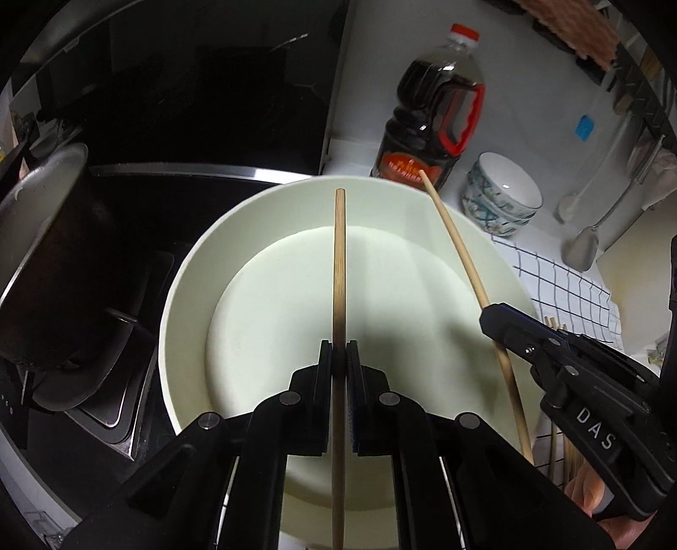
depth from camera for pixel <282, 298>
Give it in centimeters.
21.5 centimeters

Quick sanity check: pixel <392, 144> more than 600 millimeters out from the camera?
No

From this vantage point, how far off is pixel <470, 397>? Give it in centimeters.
19.6 centimeters

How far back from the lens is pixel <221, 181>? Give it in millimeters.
323 millimeters

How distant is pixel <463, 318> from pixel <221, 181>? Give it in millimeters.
352 millimeters

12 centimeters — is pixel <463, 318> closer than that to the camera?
No

